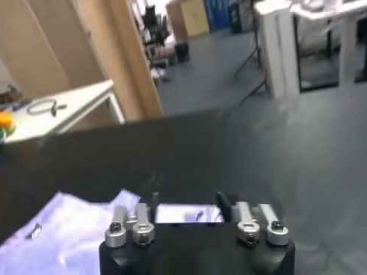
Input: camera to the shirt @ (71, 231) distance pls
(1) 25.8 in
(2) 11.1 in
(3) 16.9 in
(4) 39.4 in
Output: 2
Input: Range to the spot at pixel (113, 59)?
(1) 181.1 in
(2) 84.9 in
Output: 2
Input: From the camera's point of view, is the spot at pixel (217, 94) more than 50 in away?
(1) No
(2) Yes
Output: 2
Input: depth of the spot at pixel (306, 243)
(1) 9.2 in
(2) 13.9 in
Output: 1
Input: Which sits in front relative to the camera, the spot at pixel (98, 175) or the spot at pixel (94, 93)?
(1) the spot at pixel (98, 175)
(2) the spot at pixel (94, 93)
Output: 1
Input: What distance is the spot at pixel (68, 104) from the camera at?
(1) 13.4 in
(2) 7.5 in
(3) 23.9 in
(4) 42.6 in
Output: 4
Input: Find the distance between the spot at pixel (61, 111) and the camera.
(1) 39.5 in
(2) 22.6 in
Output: 1
